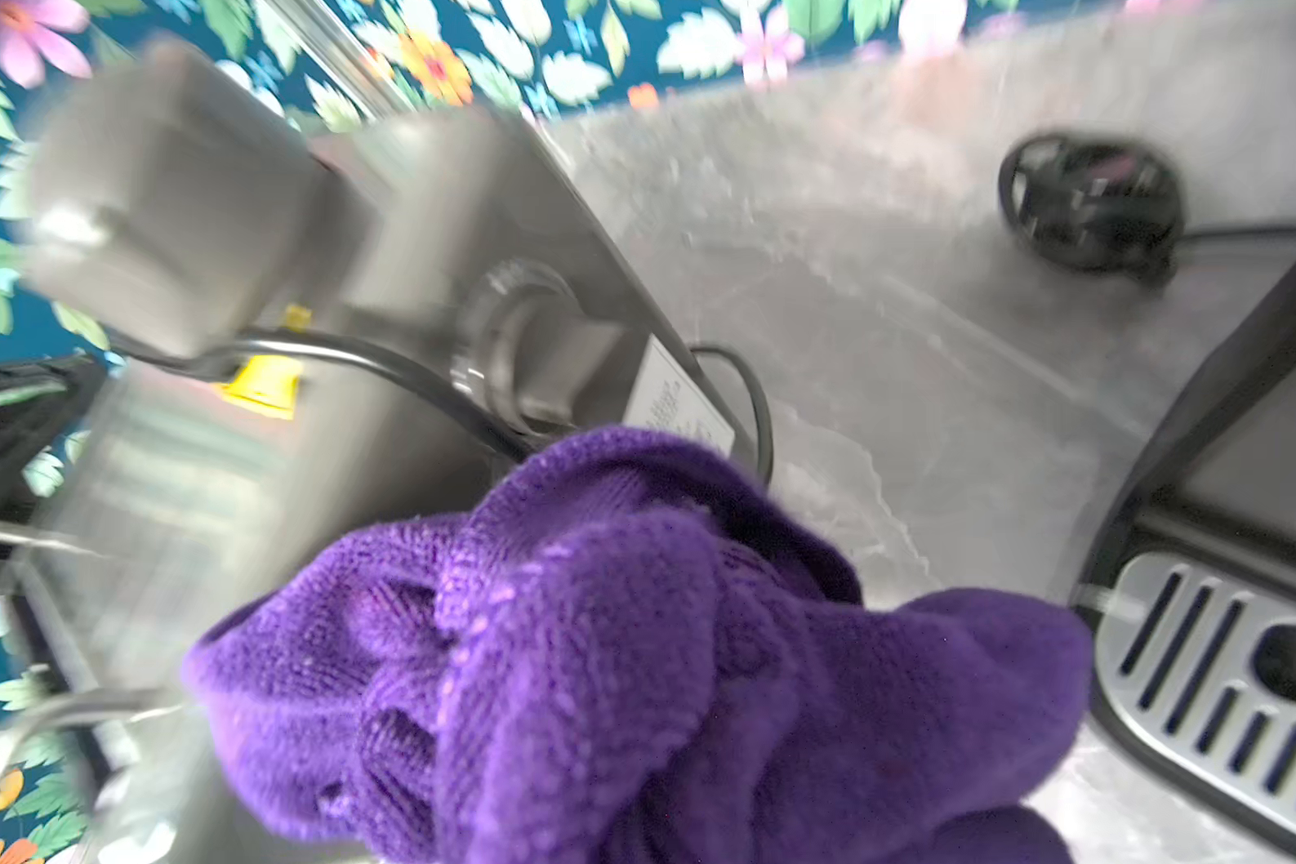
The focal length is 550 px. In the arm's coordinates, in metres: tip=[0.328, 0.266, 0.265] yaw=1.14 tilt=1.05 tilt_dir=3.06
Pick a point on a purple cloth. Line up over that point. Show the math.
Purple cloth: pixel (626, 711)
Spot straight below the gripper: (828, 757)
Offset right in the picture ≈ 0.026 m (measured parallel to the ground, though from here the point appears left of the landing spot)
Offset up in the picture ≈ 0.003 m
Picture right, in the arm's axes = (cos(yaw), sin(yaw)) = (cos(1.14), sin(1.14)) = (0.418, 0.909)
Picture up, in the arm's axes = (-sin(yaw), cos(yaw)) = (-0.909, 0.418)
Move = offset right * picture right + offset up * picture up = 0.026 * (0.418, 0.909) + 0.003 * (-0.909, 0.418) = (0.008, 0.025) m
Target = tip + move = (0.328, 0.266) + (0.008, 0.025) = (0.336, 0.291) m
Length of the move = sqrt(0.008^2 + 0.025^2) = 0.026 m
Lined up before moving (within 0.02 m)? 0.026 >= 0.02, so no
